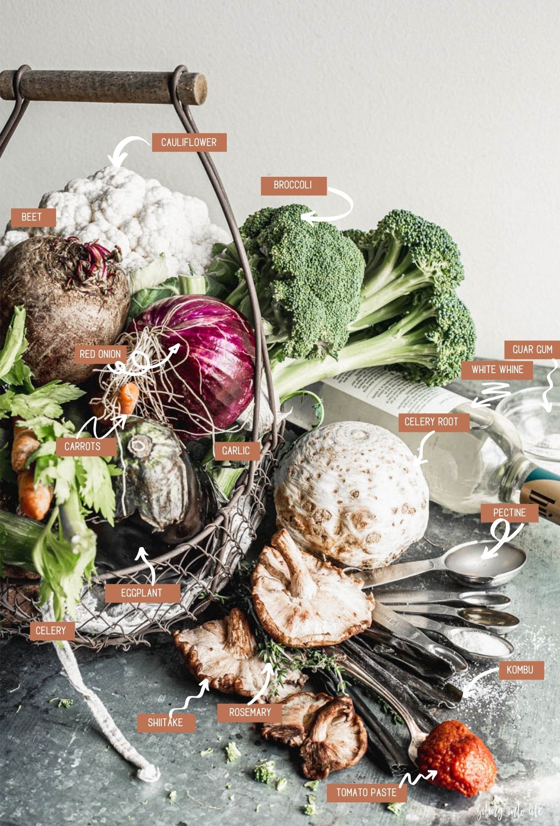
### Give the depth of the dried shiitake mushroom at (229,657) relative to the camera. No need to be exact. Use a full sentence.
The estimated depth of the dried shiitake mushroom at (229,657) from the camera is 69 centimetres.

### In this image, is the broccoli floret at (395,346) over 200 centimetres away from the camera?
no

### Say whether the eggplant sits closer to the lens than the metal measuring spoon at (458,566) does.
yes

